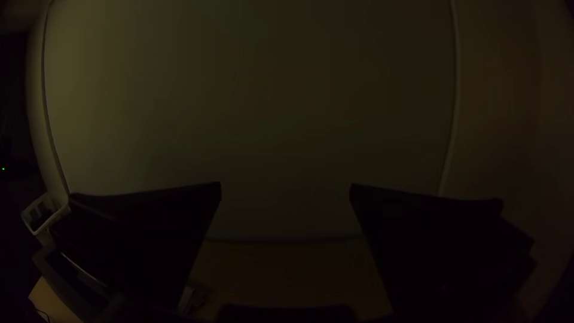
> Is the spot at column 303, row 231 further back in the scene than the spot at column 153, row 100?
Yes.
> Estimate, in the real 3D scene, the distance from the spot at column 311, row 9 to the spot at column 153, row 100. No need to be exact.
Just about 492 mm.
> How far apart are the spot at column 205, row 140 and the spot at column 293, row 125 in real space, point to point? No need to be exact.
Around 240 mm, point to point.
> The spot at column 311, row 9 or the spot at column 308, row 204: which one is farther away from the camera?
The spot at column 308, row 204, by depth.
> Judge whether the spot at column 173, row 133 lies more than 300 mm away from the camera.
Yes.
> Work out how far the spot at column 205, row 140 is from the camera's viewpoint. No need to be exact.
Depth: 528 mm.
